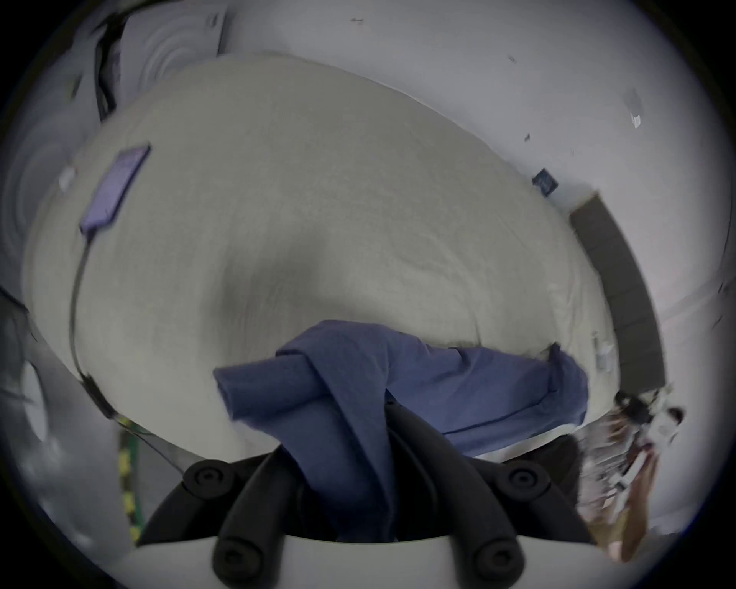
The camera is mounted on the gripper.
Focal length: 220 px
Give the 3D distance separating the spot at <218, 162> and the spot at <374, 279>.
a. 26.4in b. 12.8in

b. 12.8in

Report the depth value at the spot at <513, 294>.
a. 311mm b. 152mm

a. 311mm

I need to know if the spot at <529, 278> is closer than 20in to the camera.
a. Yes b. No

a. Yes

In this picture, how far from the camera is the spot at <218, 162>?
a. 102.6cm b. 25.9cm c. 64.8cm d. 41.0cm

b. 25.9cm

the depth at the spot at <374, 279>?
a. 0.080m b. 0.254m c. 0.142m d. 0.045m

b. 0.254m

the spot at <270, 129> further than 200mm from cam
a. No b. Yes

b. Yes

